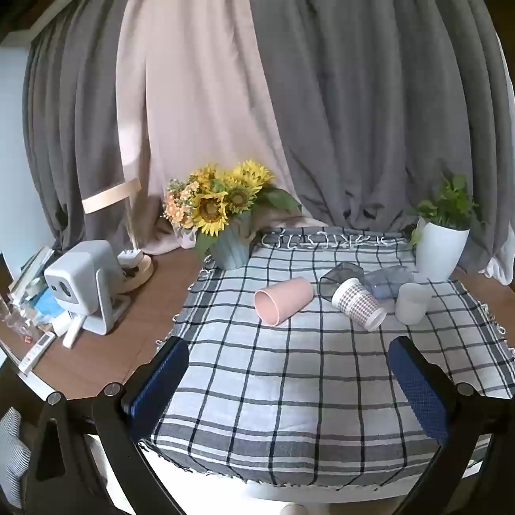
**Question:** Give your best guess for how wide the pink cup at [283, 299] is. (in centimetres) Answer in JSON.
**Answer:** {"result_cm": 6}

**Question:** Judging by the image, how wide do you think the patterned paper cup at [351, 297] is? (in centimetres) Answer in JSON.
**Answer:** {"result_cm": 6}

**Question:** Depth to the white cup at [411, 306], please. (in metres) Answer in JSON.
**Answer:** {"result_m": 0.40}

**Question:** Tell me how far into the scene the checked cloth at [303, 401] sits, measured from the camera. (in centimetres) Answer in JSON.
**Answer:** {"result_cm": 32}

